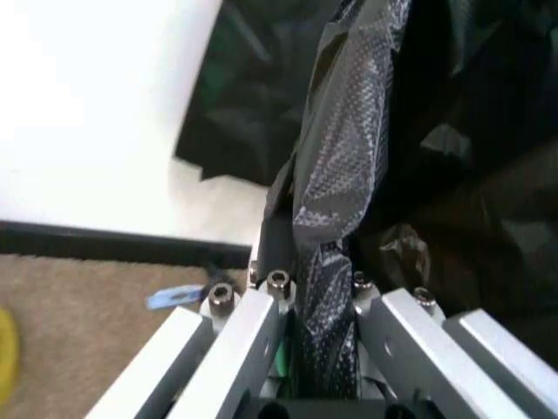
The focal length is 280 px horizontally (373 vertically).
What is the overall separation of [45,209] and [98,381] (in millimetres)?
193

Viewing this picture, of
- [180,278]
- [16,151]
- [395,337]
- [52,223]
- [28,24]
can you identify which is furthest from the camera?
[180,278]

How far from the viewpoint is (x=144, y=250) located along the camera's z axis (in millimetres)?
488

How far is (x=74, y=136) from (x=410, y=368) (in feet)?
1.33

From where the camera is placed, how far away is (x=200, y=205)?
0.48 m

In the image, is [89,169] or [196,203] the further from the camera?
[196,203]

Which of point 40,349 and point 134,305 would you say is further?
point 134,305

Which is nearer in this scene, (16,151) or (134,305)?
(16,151)

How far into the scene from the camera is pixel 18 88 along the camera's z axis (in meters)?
0.30

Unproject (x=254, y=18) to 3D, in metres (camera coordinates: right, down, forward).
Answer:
(-0.025, -0.141, 0.275)

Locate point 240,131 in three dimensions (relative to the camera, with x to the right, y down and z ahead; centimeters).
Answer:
(-4.7, -7.3, 34.2)

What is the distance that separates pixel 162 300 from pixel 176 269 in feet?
0.19

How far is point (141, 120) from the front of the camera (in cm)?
35.8

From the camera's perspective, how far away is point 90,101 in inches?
12.84

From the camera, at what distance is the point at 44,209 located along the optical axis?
38.9 centimetres

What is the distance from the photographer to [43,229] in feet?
1.33

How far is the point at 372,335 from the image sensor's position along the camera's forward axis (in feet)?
0.29

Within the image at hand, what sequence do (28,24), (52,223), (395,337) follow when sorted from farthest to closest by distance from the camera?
(52,223) > (28,24) > (395,337)

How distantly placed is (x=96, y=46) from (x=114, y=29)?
25mm

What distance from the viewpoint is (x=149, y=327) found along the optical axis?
45.4cm

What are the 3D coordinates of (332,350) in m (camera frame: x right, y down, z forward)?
(0.017, 0.032, 0.088)

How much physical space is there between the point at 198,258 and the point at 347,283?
488 mm

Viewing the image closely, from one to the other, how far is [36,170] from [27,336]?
167 mm
